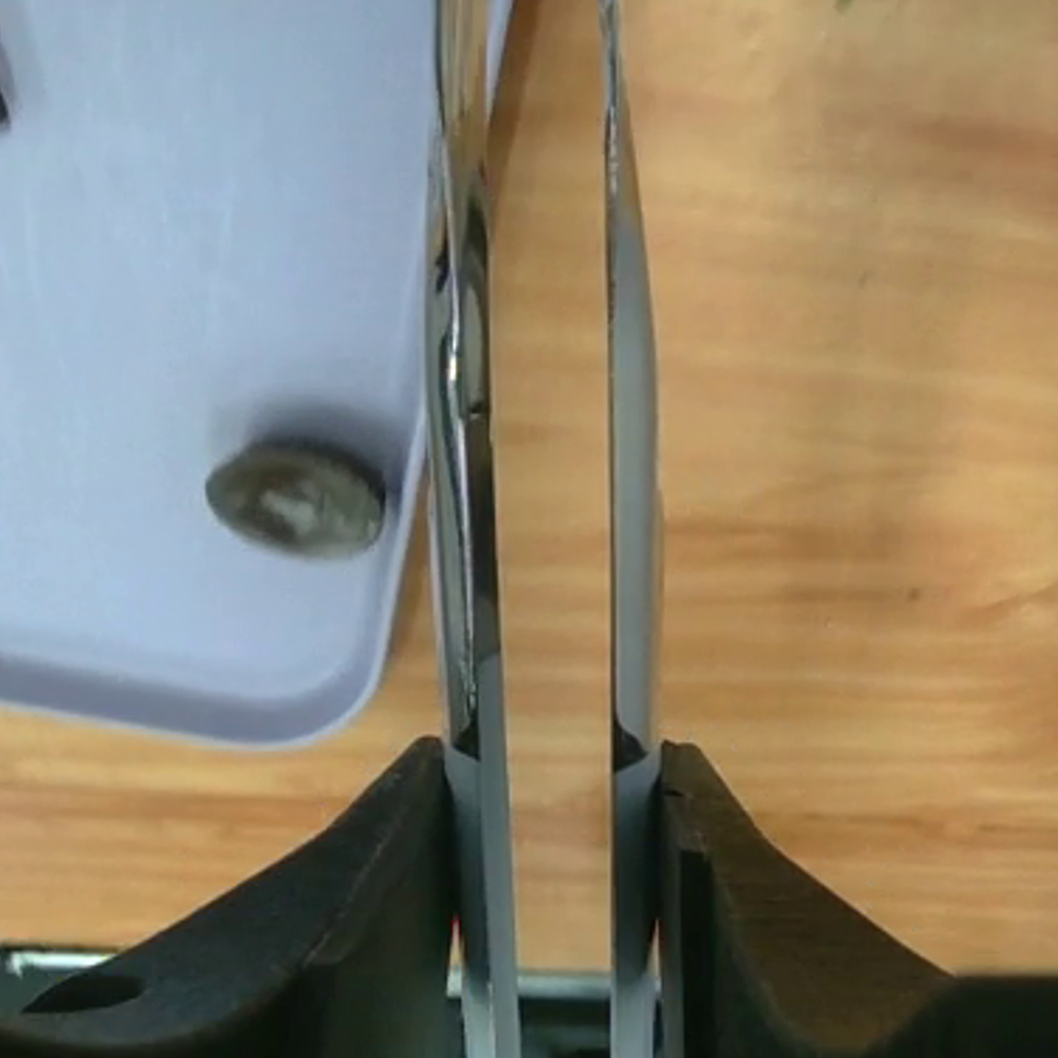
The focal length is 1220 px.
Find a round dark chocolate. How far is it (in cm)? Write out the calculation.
Location: (291, 491)
Opposite edges: (209, 502), (384, 502)
Size in the image = 384 − 209 = 175 px
Real size ≈ 3.7 cm
Distance from the camera = focal length × real size / size in the image = 1220 × 3.7 / 175 = 25.8 cm
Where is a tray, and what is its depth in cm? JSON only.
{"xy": [133, 257], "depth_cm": 23.8}
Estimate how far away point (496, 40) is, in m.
0.21
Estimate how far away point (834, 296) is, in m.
0.25
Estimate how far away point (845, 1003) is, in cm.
7.2
